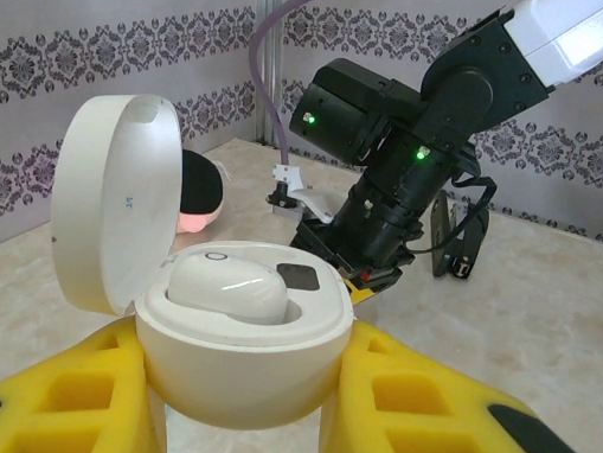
* **which nearer the white earbud at 239,288 or the pink plush toy at 203,182:** The white earbud.
* **the white earbud at 239,288 overall length:** 0.8 inches.
* **the case lid at 116,191 camera range:** 3.1 inches.
